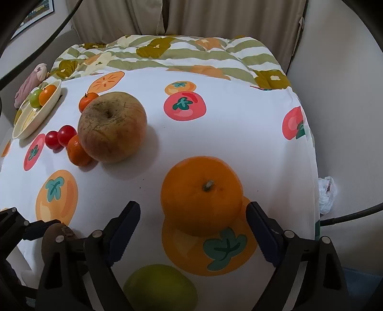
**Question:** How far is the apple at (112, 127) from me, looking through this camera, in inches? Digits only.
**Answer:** 4.0

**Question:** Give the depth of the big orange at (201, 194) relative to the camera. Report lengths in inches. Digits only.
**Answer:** 3.4

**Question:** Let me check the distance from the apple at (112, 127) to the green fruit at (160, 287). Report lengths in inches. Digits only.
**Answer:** 4.7

